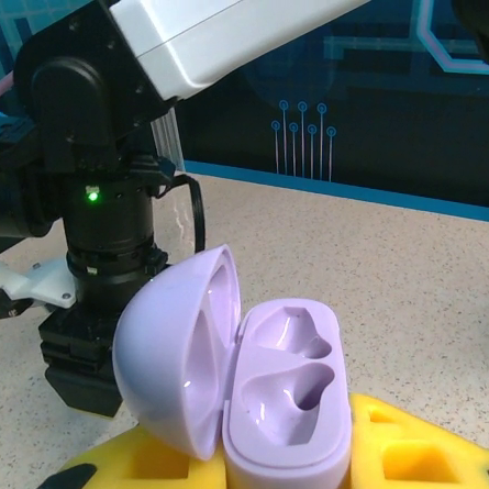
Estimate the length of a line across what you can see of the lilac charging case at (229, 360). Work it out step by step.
Physical size ≈ 4.2 cm
Edge pixels: (150, 282), (346, 474)
Apparent size = √((346 - 150)² + (474 - 282)²) = 274 px
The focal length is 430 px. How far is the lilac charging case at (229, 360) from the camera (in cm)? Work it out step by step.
Distance from the camera = focal length · physical size / apparent size = 430 · 4.2 / 274 = 6.6 cm
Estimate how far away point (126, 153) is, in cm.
25.4
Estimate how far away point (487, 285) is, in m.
0.534
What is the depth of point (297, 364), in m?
0.076
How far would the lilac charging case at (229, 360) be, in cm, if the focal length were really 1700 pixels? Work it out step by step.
Distance from the camera = focal length · physical size / apparent size = 1700 · 4.2 / 274 = 26.1 cm
